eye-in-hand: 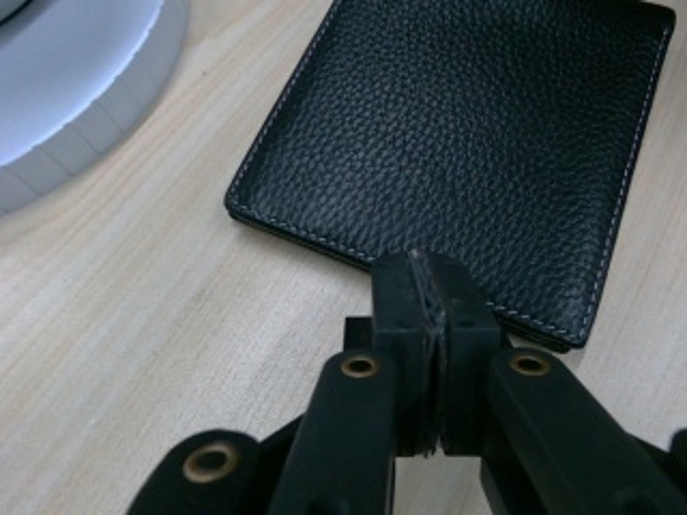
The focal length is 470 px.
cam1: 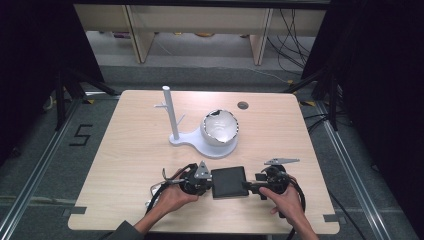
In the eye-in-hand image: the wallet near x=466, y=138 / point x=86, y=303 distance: 0.112 metres
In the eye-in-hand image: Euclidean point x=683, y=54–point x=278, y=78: 0.135 metres
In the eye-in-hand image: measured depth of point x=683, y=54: 0.146 metres
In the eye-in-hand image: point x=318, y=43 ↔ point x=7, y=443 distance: 0.132 metres
